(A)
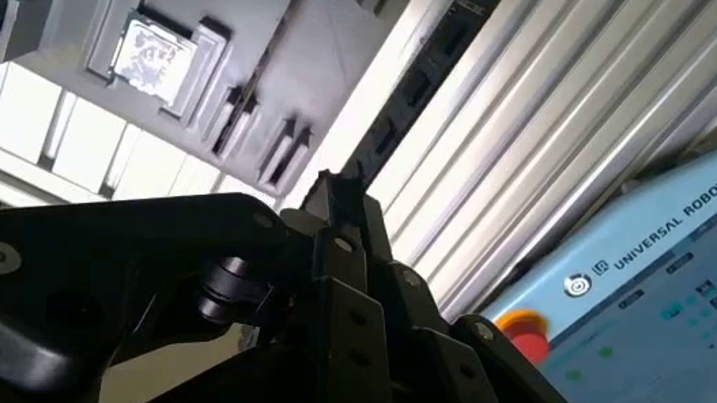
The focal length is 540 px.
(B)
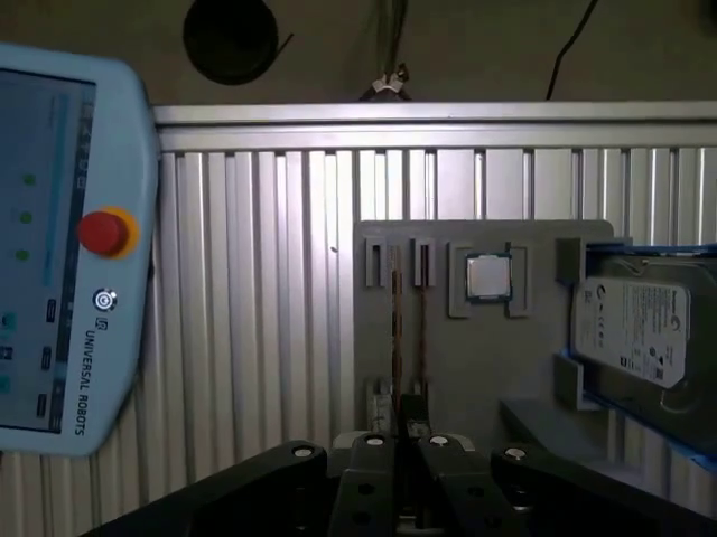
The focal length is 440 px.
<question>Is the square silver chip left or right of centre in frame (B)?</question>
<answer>right</answer>
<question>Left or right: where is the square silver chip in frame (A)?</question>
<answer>left</answer>
